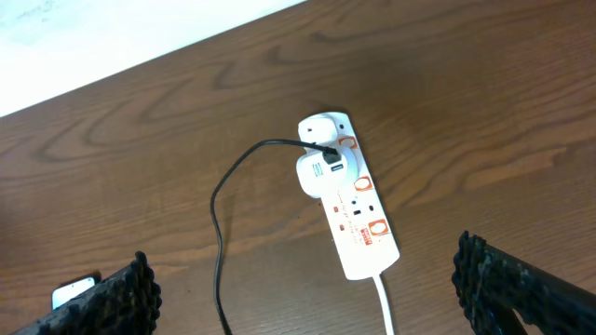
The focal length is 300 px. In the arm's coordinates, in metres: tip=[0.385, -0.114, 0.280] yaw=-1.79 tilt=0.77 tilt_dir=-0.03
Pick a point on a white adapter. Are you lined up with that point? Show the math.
White adapter: pixel (333, 175)
Spot straight below the gripper: (340, 269)
Offset right in the image ≈ 0.000 m
Offset up in the image ≈ 0.099 m
Image right, in the arm's axes = (cos(yaw), sin(yaw)) = (cos(-1.79), sin(-1.79)) = (-0.217, -0.976)
Image up, in the arm's axes = (-sin(yaw), cos(yaw)) = (0.976, -0.217)
Move = offset right × image right + offset up × image up = 0.000 × (-0.217, -0.976) + 0.099 × (0.976, -0.217) = (0.097, -0.021) m
New position = tip + move = (0.385, -0.114) + (0.097, -0.021) = (0.482, -0.135) m
Distance to move = √(0.097² + (-0.021)²) = 0.099 m
Lined up (within 0.02 m)? 0.099 ≥ 0.02, so no
